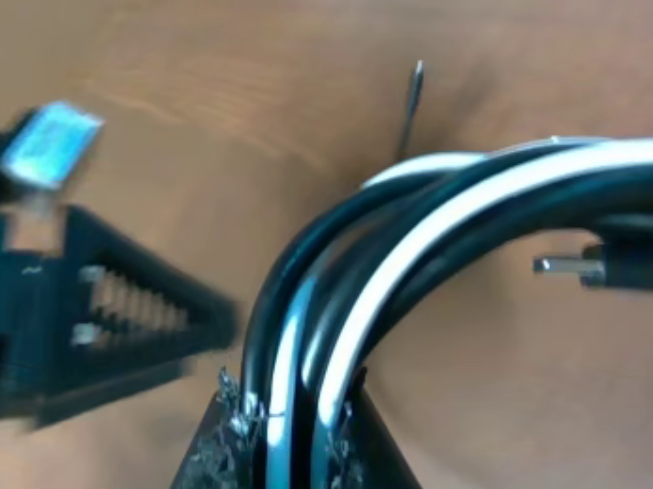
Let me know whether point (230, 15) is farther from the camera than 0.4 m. Yes.
